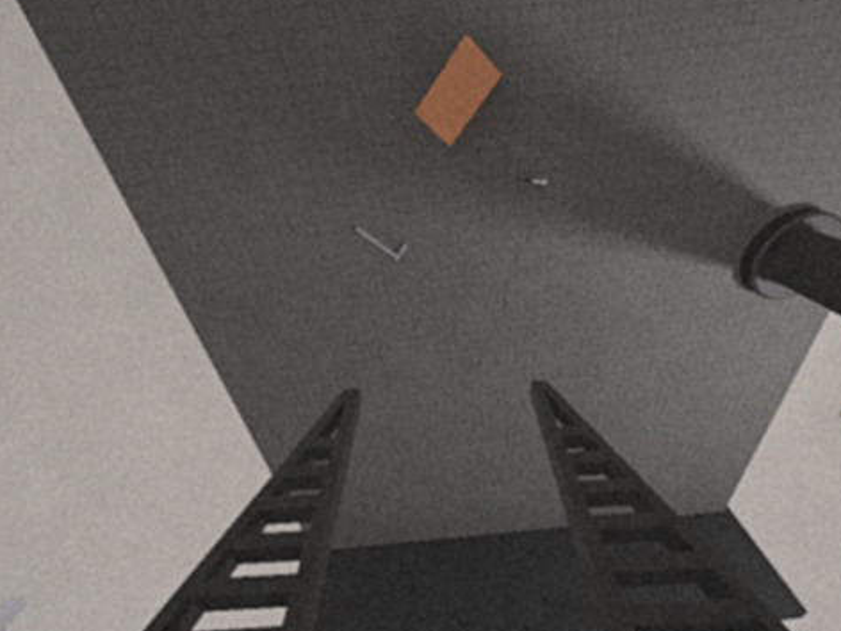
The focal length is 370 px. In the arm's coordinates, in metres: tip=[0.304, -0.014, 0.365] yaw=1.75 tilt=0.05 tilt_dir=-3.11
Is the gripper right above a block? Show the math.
Block: pixel (458, 91)
Where the gripper would land: (435, 199)
Error right in the picture ≈ 0.020 m
Error up in the picture ≈ 0.079 m
Picture right, in the arm's axes = (cos(yaw), sin(yaw)) = (cos(1.75), sin(1.75)) = (-0.178, 0.984)
Picture up, in the arm's axes = (-sin(yaw), cos(yaw)) = (-0.984, -0.178)
Move = error right × picture right + error up × picture up = 0.020 × (-0.178, 0.984) + 0.079 × (-0.984, -0.178) = (-0.081, 0.006) m
Target = tip + move = (0.304, -0.014) + (-0.081, 0.006) = (0.223, -0.008) m
Distance to move = √((-0.081)² + 0.006²) = 0.081 m
Lined up (within 0.02 m)? 0.081 ≥ 0.02, so no
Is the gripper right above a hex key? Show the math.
Hex key: pixel (385, 248)
Where the gripper would land: (435, 199)
Error right in the picture ≈ -0.051 m
Error up in the picture ≈ -0.042 m
Picture right, in the arm's axes = (cos(yaw), sin(yaw)) = (cos(1.75), sin(1.75)) = (-0.178, 0.984)
Picture up, in the arm's axes = (-sin(yaw), cos(yaw)) = (-0.984, -0.178)
Move = error right × picture right + error up × picture up = -0.051 × (-0.178, 0.984) + (-0.042) × (-0.984, -0.178) = (0.050, -0.043) m
Target = tip + move = (0.304, -0.014) + (0.050, -0.043) = (0.354, -0.057) m
Distance to move = √(0.050² + (-0.043)²) = 0.066 m
Lined up (within 0.02 m)? 0.066 ≥ 0.02, so no
